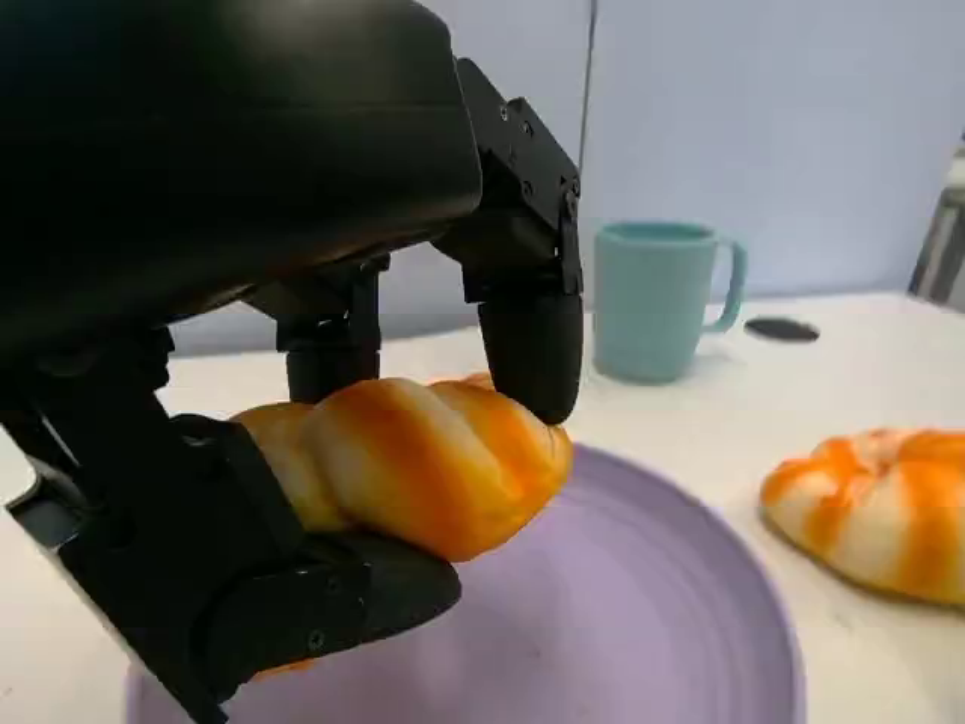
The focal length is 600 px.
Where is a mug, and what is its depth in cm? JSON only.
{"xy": [655, 264], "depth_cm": 35.1}
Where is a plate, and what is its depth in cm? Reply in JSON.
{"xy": [624, 611], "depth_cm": 21.3}
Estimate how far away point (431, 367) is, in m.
0.413
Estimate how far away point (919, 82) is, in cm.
48.9
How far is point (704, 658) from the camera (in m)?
0.192
